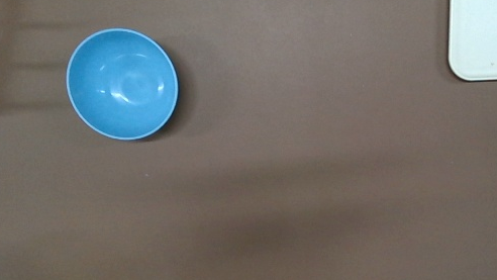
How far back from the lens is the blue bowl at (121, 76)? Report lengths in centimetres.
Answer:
Roughly 51.8 centimetres.
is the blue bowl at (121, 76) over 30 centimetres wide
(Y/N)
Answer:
N
